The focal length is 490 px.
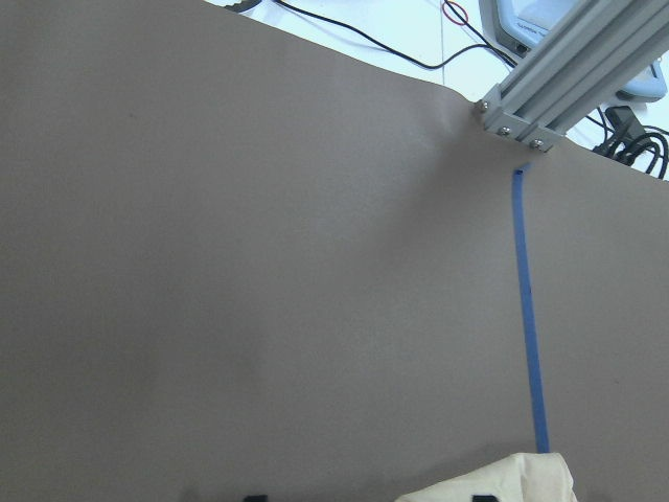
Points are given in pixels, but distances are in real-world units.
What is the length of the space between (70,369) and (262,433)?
93 mm

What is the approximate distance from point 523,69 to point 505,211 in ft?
0.345

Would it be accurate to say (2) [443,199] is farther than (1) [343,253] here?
Yes

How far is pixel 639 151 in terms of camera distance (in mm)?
562

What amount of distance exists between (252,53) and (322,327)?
0.655 ft

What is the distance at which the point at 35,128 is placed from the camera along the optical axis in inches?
10.17

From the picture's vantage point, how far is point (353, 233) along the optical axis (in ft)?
1.008

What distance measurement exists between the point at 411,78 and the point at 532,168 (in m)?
0.124

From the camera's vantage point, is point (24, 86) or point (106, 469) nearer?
point (106, 469)

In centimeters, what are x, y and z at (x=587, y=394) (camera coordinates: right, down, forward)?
(16.9, 9.4, 32.5)

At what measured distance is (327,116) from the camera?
1.119 ft

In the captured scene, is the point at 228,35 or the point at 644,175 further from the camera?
the point at 644,175

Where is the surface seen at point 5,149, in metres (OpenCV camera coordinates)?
(-0.169, -0.054, 0.248)

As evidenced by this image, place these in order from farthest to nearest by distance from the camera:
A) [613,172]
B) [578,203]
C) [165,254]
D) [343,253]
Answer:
1. [613,172]
2. [578,203]
3. [343,253]
4. [165,254]

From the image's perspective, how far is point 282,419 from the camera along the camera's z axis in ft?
0.797

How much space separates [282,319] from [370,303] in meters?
0.056

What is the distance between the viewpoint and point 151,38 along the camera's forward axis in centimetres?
31.2

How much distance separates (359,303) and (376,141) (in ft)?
0.416

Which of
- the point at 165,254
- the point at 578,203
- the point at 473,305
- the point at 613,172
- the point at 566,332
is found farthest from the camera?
the point at 613,172

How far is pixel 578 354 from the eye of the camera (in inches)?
13.26

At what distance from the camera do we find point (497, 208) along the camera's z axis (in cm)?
36.7

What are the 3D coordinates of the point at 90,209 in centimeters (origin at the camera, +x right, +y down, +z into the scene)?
(-12.6, -2.3, 25.1)

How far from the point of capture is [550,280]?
356 millimetres
